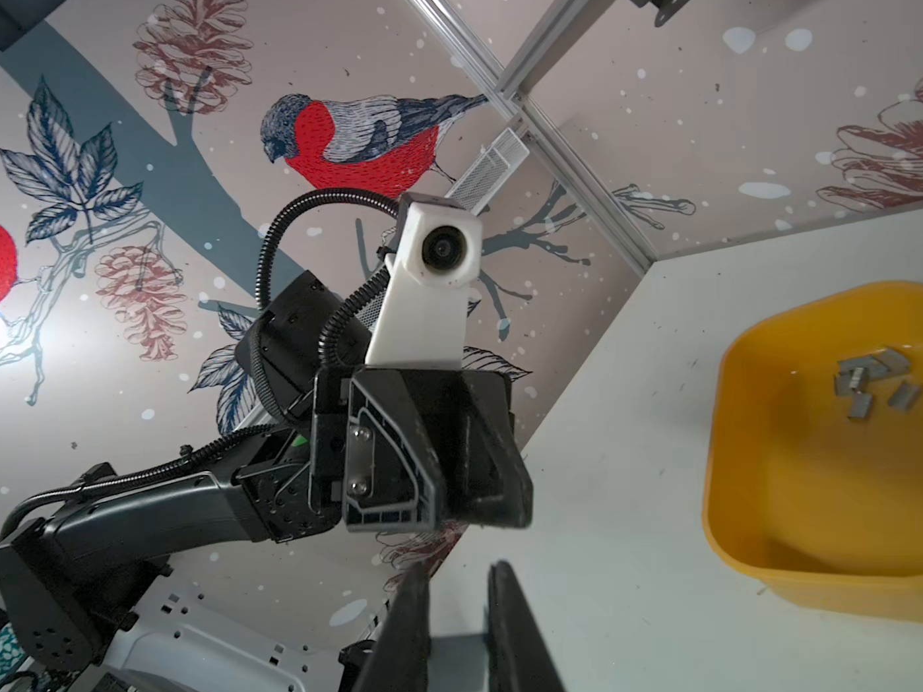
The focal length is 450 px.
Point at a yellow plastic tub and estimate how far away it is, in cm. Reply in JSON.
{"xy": [856, 592], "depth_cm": 26.2}
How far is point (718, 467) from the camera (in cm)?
37.8
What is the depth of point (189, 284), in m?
0.681
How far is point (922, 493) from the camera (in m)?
0.310
